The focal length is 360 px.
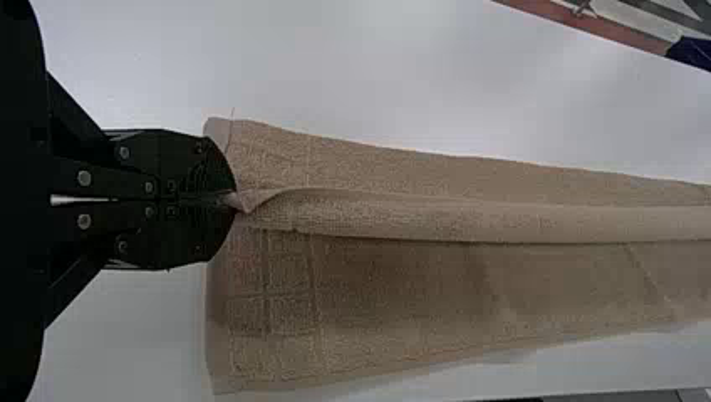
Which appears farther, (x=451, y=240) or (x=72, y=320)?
(x=451, y=240)

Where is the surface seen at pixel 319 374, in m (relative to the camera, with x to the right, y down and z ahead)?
(-0.023, 0.109, 0.225)

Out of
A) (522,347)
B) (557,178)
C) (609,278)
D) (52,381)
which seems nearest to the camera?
(52,381)

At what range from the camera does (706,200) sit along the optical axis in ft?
1.572

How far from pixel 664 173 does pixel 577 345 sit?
0.347 metres

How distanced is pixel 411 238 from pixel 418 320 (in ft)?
0.209

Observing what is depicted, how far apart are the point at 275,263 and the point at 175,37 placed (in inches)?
9.40

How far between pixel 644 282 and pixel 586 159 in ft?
0.518

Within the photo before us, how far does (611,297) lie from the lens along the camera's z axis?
34.0 cm

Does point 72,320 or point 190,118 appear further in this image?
point 190,118

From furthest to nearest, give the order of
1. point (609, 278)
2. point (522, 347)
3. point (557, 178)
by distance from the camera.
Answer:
point (557, 178), point (609, 278), point (522, 347)

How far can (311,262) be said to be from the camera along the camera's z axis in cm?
26.3

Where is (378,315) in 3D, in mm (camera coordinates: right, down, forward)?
(16, 83, 260)

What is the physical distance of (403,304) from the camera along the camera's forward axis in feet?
0.889

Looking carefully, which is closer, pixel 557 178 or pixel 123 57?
pixel 123 57

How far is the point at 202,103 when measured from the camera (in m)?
0.304

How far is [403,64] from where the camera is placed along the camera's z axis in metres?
0.429

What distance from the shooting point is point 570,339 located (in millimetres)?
300

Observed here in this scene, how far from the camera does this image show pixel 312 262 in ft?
0.865

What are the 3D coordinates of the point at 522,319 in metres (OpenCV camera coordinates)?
(0.137, 0.098, 0.296)

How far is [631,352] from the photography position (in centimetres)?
31.2

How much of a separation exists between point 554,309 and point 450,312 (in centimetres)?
10.4

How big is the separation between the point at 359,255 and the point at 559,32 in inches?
24.22
